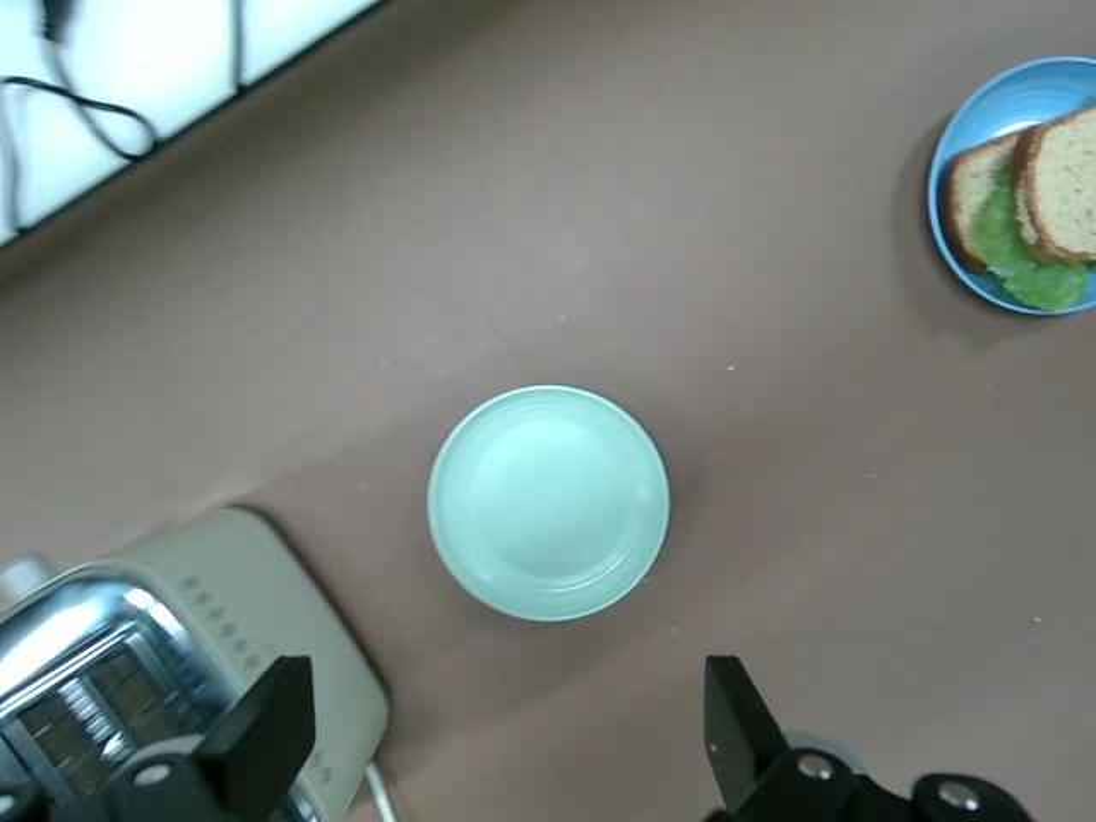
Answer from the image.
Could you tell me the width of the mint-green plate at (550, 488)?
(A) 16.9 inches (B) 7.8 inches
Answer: (B)
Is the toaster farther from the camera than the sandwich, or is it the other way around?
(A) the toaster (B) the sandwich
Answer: (B)
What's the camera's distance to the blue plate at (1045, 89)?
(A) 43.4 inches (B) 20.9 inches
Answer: (B)
